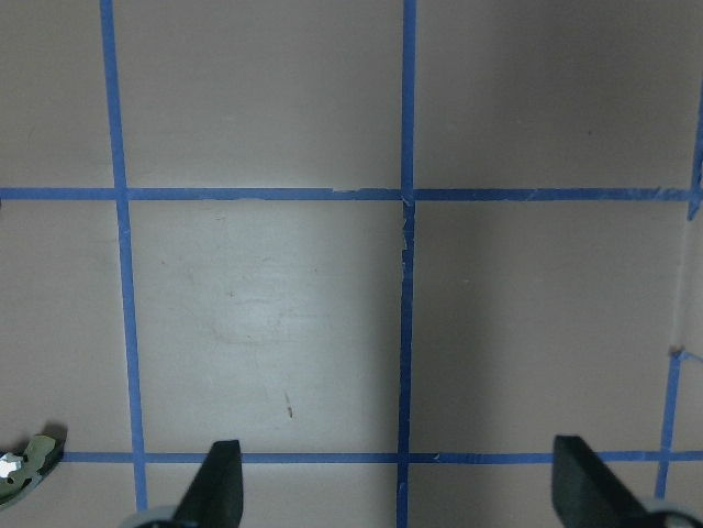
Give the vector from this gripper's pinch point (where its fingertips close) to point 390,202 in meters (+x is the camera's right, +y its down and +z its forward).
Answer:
(0.018, -0.111, 0.269)

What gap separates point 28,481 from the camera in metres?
0.443

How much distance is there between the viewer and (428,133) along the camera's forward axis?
0.420 meters

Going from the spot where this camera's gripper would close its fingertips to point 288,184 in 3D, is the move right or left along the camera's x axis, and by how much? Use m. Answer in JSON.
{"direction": "left", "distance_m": 0.068}

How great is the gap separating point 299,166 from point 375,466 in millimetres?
279

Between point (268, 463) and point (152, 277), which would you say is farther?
point (268, 463)

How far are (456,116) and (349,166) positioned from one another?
0.096 meters

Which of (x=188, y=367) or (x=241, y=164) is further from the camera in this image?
(x=188, y=367)

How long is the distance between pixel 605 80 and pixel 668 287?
18.5 centimetres

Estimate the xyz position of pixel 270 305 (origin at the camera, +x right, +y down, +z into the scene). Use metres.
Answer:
(-0.073, 0.034, 0.444)

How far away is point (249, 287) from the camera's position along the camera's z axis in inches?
17.36

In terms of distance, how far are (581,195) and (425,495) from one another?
0.304 m

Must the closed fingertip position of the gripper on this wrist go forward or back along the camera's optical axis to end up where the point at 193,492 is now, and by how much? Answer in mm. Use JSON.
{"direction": "back", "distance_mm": 43}

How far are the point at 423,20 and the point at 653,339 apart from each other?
337mm

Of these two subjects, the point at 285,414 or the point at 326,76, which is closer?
the point at 326,76

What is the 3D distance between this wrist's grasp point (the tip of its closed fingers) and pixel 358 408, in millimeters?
309

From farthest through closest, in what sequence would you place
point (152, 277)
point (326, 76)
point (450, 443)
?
point (450, 443) > point (152, 277) > point (326, 76)

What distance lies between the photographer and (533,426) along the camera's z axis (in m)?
0.464

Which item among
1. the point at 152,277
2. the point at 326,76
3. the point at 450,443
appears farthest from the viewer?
the point at 450,443

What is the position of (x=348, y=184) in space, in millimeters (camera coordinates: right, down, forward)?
(-5, -68, 427)

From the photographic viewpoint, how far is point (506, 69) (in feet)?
1.352

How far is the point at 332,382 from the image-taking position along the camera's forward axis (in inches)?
17.95

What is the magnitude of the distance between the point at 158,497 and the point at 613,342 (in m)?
0.438

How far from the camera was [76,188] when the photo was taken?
1.396 ft

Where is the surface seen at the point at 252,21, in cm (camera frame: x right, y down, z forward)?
(-8.1, -19.4, 40.5)

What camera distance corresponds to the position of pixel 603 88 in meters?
0.415

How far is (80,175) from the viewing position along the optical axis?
0.424m
